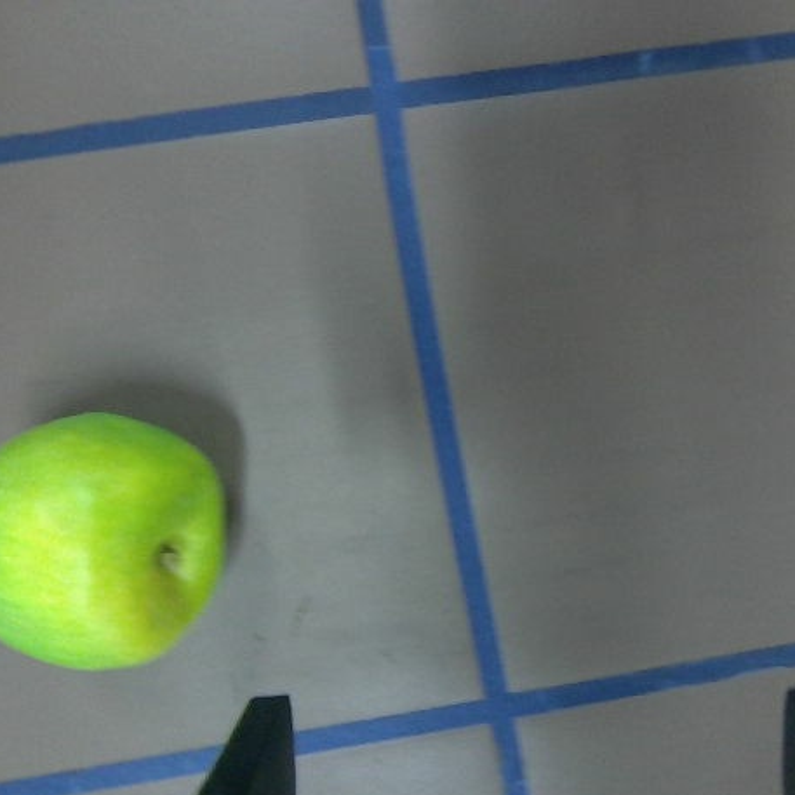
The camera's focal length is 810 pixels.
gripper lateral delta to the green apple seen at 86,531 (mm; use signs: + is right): -122
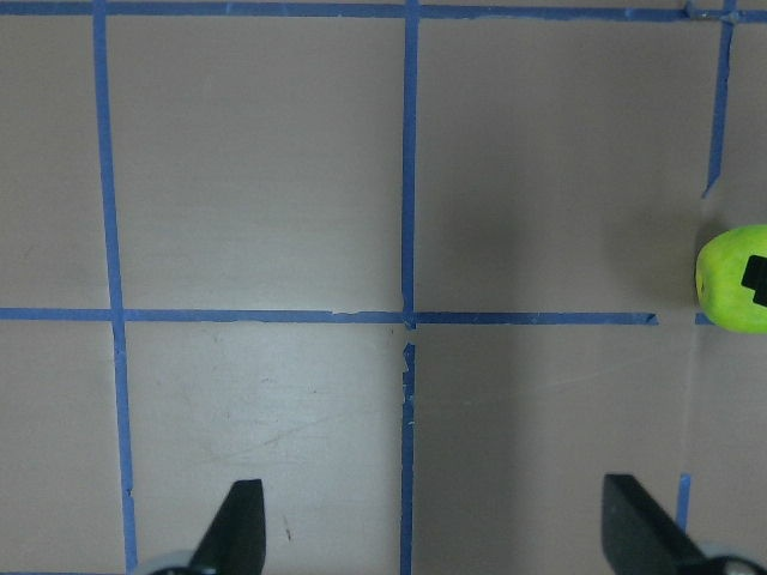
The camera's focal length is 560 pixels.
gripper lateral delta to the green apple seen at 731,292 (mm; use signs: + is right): +234
